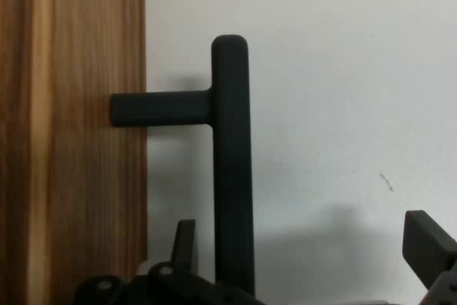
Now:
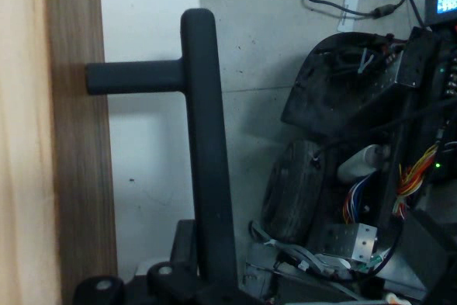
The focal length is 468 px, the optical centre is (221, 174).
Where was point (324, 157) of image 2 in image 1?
out of view
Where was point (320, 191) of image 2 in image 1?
out of view
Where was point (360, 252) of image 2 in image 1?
out of view
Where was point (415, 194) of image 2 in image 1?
out of view
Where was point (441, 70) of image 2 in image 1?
out of view
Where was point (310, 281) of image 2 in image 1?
out of view
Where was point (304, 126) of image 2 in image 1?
out of view
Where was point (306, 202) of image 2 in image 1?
out of view
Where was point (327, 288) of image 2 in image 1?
out of view
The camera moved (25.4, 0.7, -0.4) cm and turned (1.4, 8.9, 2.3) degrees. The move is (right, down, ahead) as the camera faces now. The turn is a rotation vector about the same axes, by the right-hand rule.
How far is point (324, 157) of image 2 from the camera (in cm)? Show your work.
Same point in image 1: out of view, so can't triangulate
Estimated depth ≈ 64.0 cm
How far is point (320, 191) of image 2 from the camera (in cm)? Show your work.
Same point in image 1: out of view, so can't triangulate
Estimated depth ≈ 63.8 cm
